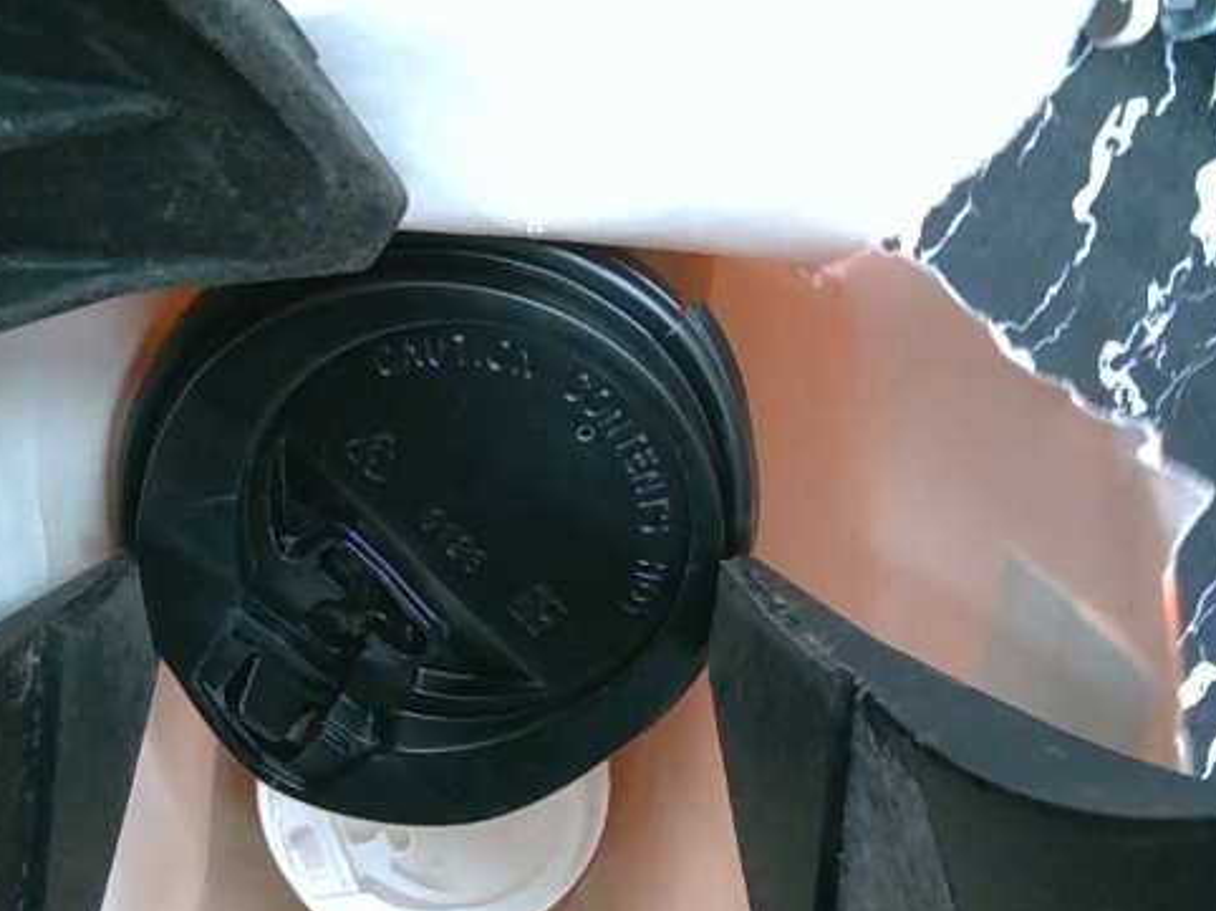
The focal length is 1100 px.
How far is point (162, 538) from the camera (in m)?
0.14
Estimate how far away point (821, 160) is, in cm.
12.0
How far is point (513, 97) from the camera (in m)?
0.11
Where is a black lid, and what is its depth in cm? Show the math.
Position in the image: (437, 463)
Endpoints: (124, 531), (750, 531)
Span in pixels = 750 - 124 = 626 px
Physical span ≈ 8.2 cm
Distance = focal length × physical span / span in pixels = 1100 × 8.2 / 626 = 14.4 cm
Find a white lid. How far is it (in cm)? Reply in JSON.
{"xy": [422, 892], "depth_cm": 19.0}
